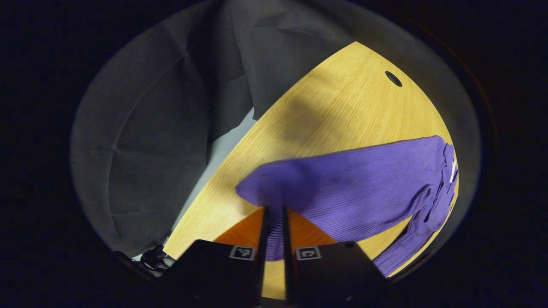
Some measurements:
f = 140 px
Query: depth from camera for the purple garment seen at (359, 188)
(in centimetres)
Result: Roughly 13 centimetres.
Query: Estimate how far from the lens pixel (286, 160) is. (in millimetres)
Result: Roughly 126 millimetres.
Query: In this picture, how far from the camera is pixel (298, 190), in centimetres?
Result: Roughly 13 centimetres.
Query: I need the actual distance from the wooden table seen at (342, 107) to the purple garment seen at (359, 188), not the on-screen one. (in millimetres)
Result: Roughly 112 millimetres.
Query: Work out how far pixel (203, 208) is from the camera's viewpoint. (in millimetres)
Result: Roughly 127 millimetres.
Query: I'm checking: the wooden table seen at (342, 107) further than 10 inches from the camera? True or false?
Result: False.
